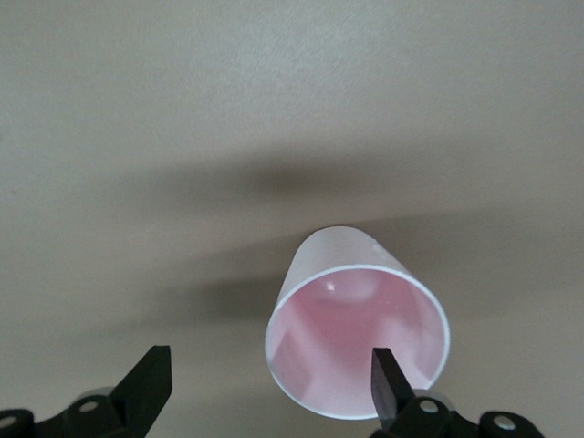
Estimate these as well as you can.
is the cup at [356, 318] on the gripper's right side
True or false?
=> True.
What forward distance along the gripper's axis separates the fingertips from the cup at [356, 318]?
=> 4.7 centimetres.
